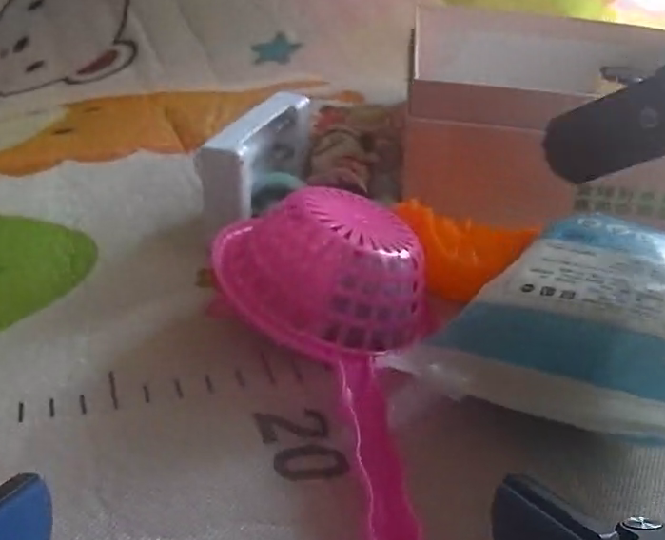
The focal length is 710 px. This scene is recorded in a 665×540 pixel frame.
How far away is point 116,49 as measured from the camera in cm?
63.0

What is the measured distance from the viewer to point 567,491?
186mm

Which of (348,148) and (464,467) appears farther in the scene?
(348,148)

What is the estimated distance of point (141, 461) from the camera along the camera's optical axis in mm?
192

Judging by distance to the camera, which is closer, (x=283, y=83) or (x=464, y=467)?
(x=464, y=467)

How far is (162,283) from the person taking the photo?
27.3cm

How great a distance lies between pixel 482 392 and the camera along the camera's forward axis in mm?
189

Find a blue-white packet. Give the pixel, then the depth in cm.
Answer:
(591,328), 18.0 cm

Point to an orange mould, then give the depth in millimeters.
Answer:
[458,242], 255 millimeters

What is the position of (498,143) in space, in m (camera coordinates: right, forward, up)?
(0.069, 0.286, 0.053)

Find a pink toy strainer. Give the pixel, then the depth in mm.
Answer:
(334,276), 211 mm

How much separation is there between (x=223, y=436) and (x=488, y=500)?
3.08 inches

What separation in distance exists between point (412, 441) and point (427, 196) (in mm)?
129

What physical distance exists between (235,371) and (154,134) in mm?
233

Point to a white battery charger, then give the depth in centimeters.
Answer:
(248, 147), 28.5 centimeters

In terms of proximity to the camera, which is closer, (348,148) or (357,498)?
(357,498)

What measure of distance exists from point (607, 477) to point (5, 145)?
384 millimetres

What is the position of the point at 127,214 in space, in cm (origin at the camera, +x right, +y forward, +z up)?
(-9.7, 32.7, 2.7)

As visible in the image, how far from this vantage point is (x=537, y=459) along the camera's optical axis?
19.7cm

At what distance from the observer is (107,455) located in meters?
0.193

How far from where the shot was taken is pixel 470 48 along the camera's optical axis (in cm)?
45.4
